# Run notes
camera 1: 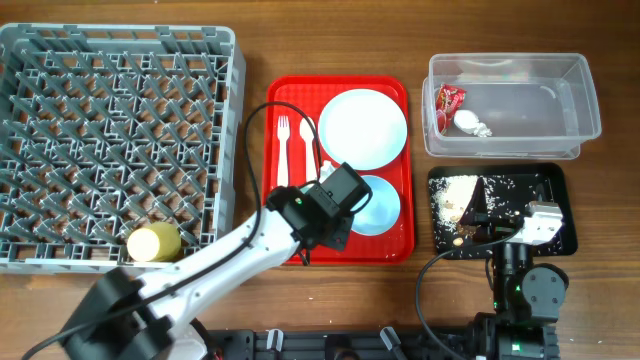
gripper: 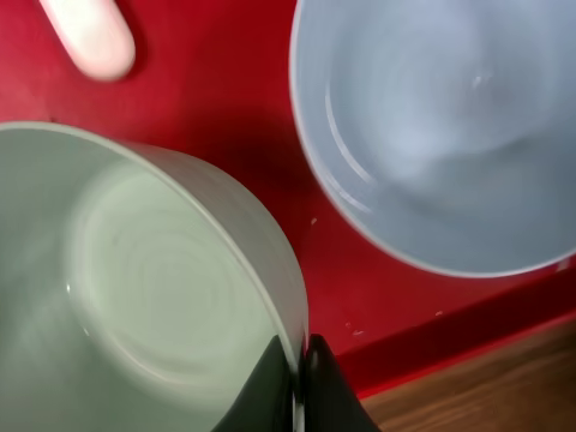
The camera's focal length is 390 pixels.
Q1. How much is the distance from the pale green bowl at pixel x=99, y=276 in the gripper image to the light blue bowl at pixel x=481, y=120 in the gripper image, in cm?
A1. around 14.6 centimetres

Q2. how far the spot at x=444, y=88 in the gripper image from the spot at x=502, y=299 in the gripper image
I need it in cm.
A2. around 9.0 centimetres

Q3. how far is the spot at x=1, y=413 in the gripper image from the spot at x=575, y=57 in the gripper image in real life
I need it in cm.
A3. around 21.6 centimetres

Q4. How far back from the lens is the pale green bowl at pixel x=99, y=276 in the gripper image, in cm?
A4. around 13.5 centimetres

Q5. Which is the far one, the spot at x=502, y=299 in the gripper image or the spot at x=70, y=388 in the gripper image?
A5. the spot at x=502, y=299 in the gripper image

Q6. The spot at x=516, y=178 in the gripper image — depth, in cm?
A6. around 13.3 centimetres

